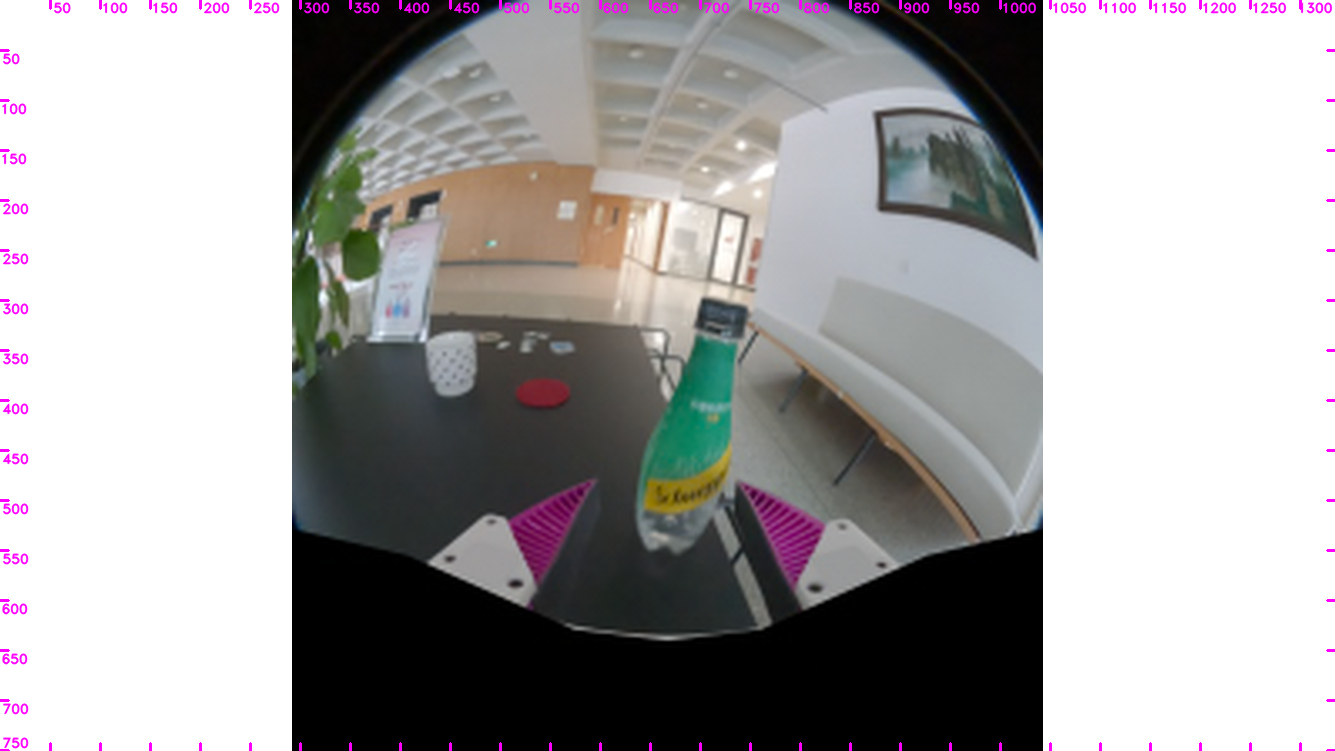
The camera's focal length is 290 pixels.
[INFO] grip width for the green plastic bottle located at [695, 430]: 4.7 cm
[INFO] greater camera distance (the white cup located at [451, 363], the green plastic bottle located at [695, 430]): the white cup
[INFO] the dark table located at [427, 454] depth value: 25.2 cm
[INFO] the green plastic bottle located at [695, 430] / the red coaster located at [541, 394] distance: 34.2 cm
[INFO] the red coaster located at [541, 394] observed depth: 44.3 cm
